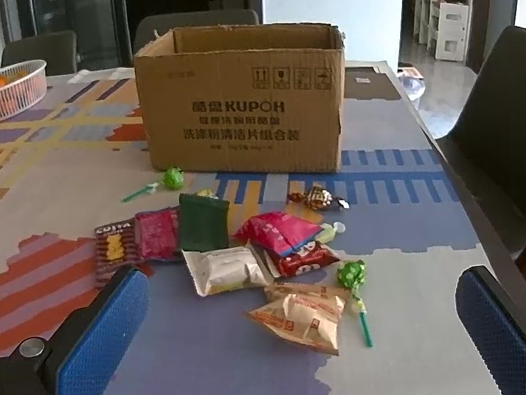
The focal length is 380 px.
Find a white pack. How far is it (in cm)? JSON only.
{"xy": [225, 270], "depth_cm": 27.8}
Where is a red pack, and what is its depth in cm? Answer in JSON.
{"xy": [276, 227], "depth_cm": 31.7}
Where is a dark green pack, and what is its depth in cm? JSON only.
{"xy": [204, 221], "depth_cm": 34.5}
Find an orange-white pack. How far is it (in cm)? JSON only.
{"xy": [301, 316], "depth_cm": 22.8}
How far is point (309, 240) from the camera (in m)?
0.32
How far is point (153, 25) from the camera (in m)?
0.97
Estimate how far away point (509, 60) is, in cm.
78.3
